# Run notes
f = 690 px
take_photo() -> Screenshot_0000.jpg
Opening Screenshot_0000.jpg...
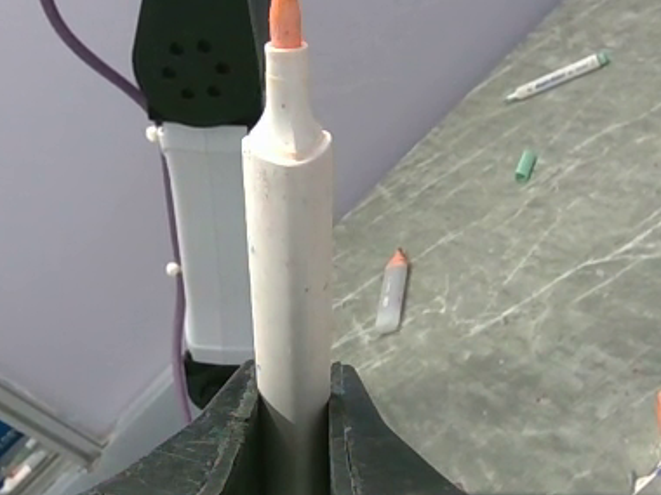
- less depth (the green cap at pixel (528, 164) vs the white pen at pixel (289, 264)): the white pen
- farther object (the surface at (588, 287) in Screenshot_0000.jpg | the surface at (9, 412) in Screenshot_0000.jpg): the surface at (9, 412) in Screenshot_0000.jpg
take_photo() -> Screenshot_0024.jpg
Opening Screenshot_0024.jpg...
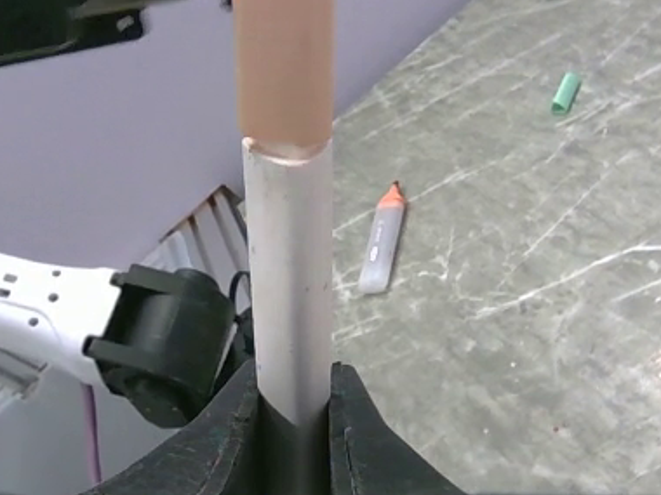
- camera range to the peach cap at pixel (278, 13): 81 millimetres
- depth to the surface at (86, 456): 602 millimetres
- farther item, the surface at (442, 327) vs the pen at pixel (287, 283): the surface at (442, 327)
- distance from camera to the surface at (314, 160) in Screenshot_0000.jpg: 92 millimetres
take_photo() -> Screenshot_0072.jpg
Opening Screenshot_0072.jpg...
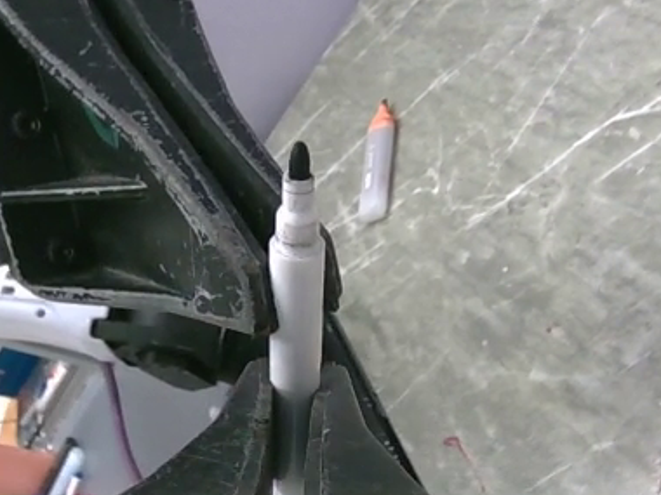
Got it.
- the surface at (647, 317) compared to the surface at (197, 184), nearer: the surface at (197, 184)
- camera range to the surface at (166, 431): 640 millimetres
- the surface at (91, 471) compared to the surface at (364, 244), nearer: the surface at (364, 244)
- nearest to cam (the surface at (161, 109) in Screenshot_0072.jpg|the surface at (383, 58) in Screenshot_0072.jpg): the surface at (161, 109) in Screenshot_0072.jpg
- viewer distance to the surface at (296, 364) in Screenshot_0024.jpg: 108 millimetres
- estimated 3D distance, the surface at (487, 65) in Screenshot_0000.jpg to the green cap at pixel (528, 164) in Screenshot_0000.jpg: 253 millimetres
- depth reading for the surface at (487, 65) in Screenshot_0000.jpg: 863 millimetres
